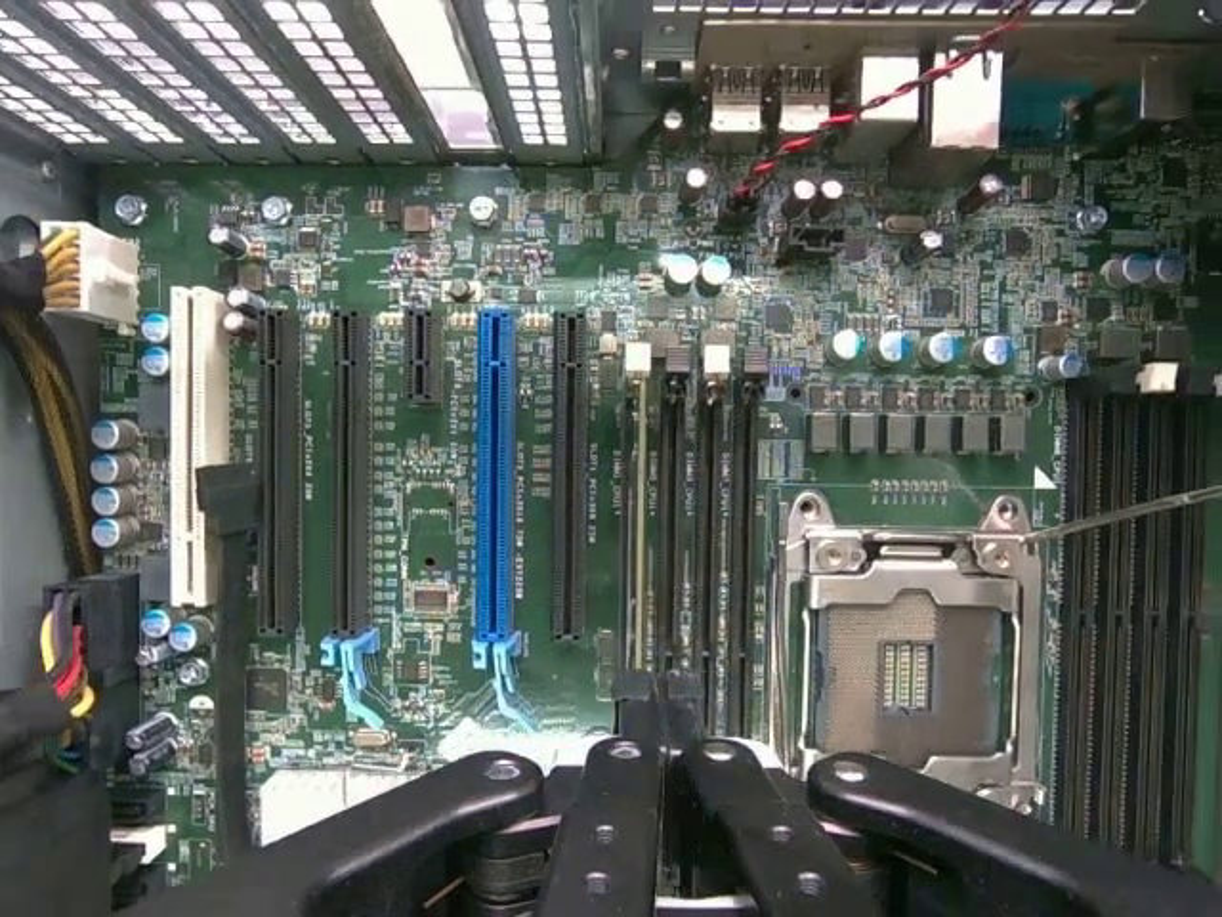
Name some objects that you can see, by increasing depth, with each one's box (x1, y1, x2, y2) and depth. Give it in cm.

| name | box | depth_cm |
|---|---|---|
| cylindrical capacitor | [957, 174, 1004, 216] | 19.8 |
| cylindrical capacitor | [781, 180, 817, 220] | 19.8 |
| cylindrical capacitor | [678, 166, 708, 206] | 19.9 |
| cylindrical capacitor | [901, 229, 945, 266] | 19.9 |
| white PCI slot | [168, 287, 229, 608] | 19.9 |
| cylindrical capacitor | [208, 225, 250, 258] | 20.1 |
| cylindrical capacitor | [972, 334, 1014, 371] | 20.2 |
| cylindrical capacitor | [1037, 353, 1086, 382] | 20.2 |
| cylindrical capacitor | [825, 329, 865, 365] | 20.3 |
| cylindrical capacitor | [697, 256, 731, 296] | 20.3 |
| cylindrical capacitor | [663, 254, 699, 296] | 20.3 |
| cylindrical capacitor | [90, 418, 139, 451] | 20.5 |
| cylindrical capacitor | [90, 453, 139, 485] | 20.6 |
| black PCIe slot | [258, 309, 302, 636] | 20.6 |
| blue PCIe slot | [472, 308, 517, 669] | 20.6 |
| cylindrical capacitor | [90, 485, 139, 518] | 20.6 |
| black PCIe slot | [330, 313, 370, 636] | 20.7 |
| cylindrical capacitor | [166, 615, 214, 653] | 20.7 |
| black PCIe slot | [552, 313, 590, 640] | 20.7 |
| cylindrical capacitor | [124, 711, 179, 751] | 21.1 |

